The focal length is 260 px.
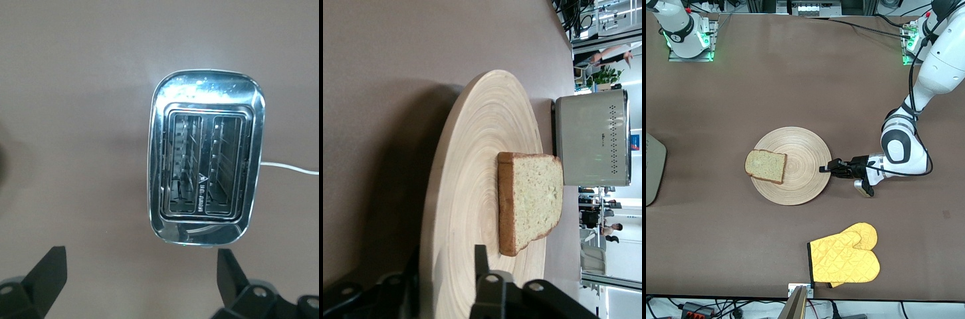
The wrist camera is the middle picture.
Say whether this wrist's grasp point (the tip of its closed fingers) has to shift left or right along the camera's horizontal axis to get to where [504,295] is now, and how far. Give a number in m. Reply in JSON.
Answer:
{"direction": "right", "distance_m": 0.029}

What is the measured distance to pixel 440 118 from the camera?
219 mm

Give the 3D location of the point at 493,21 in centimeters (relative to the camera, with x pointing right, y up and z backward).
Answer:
(1.4, 18.4, -34.4)

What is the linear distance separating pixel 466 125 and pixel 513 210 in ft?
0.349

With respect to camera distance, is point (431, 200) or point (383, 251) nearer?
point (431, 200)

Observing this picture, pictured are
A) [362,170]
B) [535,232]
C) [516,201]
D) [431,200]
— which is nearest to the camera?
[431,200]

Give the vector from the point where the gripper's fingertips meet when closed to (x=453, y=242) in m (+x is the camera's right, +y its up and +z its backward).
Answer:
(-0.001, 0.006, -0.015)

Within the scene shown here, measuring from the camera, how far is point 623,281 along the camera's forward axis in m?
1.323

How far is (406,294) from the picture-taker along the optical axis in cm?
10.8

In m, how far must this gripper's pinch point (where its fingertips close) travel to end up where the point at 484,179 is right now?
0.087

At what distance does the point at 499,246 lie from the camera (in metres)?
0.260

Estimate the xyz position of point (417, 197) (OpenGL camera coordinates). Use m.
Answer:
(-0.047, -0.028, -0.185)

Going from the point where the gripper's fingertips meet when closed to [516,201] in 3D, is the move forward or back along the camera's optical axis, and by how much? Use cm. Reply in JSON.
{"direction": "forward", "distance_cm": 10.0}

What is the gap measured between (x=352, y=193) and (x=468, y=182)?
0.091 metres

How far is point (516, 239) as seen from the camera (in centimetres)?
25.9

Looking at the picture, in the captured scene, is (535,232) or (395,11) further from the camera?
(535,232)

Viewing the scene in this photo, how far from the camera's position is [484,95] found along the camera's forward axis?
0.693ft

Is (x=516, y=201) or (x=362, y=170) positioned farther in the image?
(x=516, y=201)

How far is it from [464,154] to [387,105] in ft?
0.214

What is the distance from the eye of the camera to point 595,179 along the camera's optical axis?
671 mm

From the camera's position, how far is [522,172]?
0.905 ft

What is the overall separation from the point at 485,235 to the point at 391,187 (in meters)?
0.105

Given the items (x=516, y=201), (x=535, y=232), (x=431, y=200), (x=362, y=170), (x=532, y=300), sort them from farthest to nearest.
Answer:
(x=535, y=232), (x=516, y=201), (x=362, y=170), (x=431, y=200), (x=532, y=300)

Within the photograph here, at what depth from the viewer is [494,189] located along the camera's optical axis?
25.4 cm

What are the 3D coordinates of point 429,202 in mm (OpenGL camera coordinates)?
(-26, -21, -124)

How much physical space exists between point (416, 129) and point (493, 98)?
0.263 ft

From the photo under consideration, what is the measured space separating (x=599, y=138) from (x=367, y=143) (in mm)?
615
